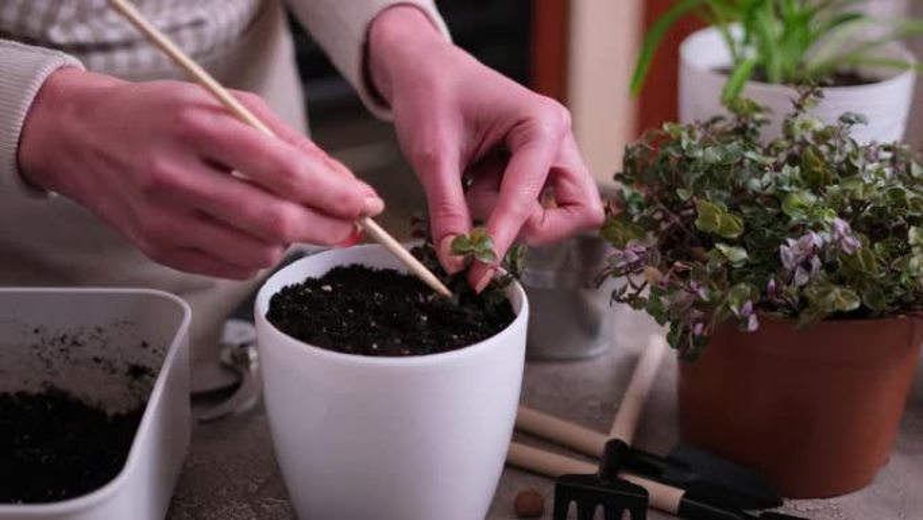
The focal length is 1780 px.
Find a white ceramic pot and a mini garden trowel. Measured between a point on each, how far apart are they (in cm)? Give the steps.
White ceramic pot: pixel (779, 97), depth ≈ 114.5 cm
Mini garden trowel: pixel (651, 466), depth ≈ 91.6 cm
Gap across the image ≈ 23.6 cm
Depth gap = 114.5 - 91.6 = 22.9 cm
Straight-line distance = √(gap across the image² + depth gap²) = √(23.6² + 22.9²) = 32.9 cm
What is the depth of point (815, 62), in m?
1.242
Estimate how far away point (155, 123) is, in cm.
80.6
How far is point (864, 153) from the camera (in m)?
0.933
